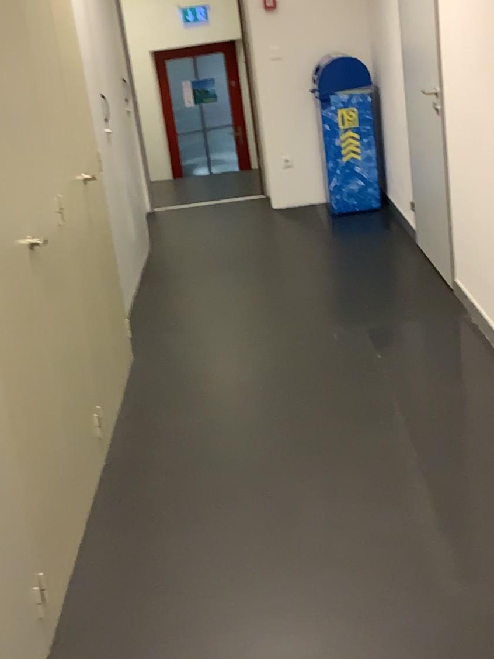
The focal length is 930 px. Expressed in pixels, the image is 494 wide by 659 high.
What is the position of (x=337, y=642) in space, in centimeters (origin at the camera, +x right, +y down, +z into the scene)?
(23, 77, 237)

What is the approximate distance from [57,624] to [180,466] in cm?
84

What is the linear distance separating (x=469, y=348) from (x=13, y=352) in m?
2.14

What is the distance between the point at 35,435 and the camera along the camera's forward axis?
2708 mm

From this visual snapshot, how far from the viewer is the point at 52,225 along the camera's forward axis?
320cm

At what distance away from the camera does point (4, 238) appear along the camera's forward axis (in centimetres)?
260

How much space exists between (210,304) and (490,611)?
2.75m

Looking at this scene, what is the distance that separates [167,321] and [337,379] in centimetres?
119

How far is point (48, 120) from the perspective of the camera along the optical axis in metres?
3.31

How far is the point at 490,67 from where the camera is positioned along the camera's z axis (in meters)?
3.35

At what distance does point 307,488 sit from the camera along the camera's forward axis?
10.1 ft

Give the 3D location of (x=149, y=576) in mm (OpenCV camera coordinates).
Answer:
(-279, 703, 2739)

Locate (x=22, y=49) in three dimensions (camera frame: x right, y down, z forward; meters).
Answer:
(-0.73, -0.90, 2.97)

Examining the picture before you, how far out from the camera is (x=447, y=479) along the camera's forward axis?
302cm

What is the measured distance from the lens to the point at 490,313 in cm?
388

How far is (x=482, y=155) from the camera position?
3691mm
